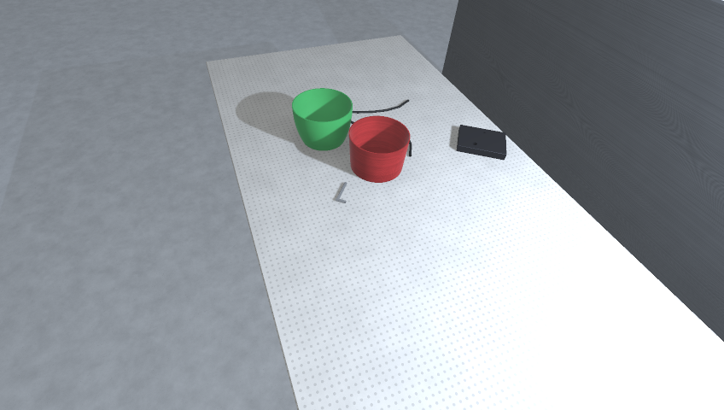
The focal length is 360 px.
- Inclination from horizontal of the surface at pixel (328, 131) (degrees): 85
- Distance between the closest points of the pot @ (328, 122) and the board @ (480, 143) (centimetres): 23
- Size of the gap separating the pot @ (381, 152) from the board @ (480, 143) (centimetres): 12
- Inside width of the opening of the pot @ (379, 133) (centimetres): 11
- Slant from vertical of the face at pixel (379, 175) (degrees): 4
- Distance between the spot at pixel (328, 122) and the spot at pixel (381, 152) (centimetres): 13
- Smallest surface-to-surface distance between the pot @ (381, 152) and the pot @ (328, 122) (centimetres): 2
